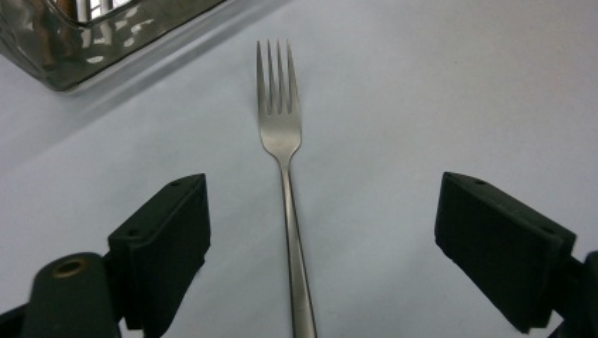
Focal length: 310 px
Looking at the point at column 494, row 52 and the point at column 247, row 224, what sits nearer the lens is the point at column 247, row 224.
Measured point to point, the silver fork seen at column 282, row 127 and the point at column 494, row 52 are 14.8 cm apart.
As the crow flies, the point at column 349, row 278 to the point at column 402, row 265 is 2.9 cm.
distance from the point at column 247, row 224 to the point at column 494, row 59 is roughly 18.8 cm
